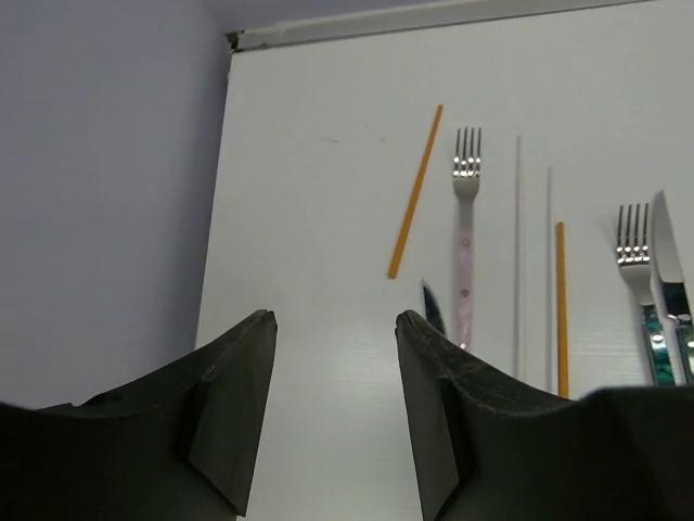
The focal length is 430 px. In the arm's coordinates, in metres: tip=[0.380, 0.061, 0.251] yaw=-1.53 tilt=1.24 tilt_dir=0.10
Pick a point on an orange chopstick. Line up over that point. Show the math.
Orange chopstick: pixel (398, 252)
Going straight down, the gripper lands at: (397, 375)
Offset right in the image ~ 0.007 m
Offset up in the image ~ 0.112 m
Image right, in the arm's axes = (cos(yaw), sin(yaw)) = (cos(-1.53), sin(-1.53)) = (0.041, -0.999)
Image up, in the arm's axes = (-sin(yaw), cos(yaw)) = (0.999, 0.041)
Move = offset right * image right + offset up * image up = 0.007 * (0.041, -0.999) + 0.112 * (0.999, 0.041) = (0.112, -0.002) m
Target = tip + move = (0.380, 0.061) + (0.112, -0.002) = (0.492, 0.059) m
Length of the move = sqrt(0.112**2 + (-0.002)**2) = 0.112 m
Lined up before moving (within 0.02 m)? 0.112 >= 0.02, so no
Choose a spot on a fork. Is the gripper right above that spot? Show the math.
Fork: pixel (468, 149)
Going straight down, the gripper lands at: (397, 375)
Offset right in the image ~ 0.082 m
Offset up in the image ~ 0.211 m
Image right, in the arm's axes = (cos(yaw), sin(yaw)) = (cos(-1.53), sin(-1.53)) = (0.041, -0.999)
Image up, in the arm's axes = (-sin(yaw), cos(yaw)) = (0.999, 0.041)
Move = offset right * image right + offset up * image up = 0.082 * (0.041, -0.999) + 0.211 * (0.999, 0.041) = (0.214, -0.073) m
Target = tip + move = (0.380, 0.061) + (0.214, -0.073) = (0.594, -0.012) m
Length of the move = sqrt(0.214**2 + (-0.073)**2) = 0.226 m
Lined up (within 0.02 m)? 0.226 >= 0.02, so no
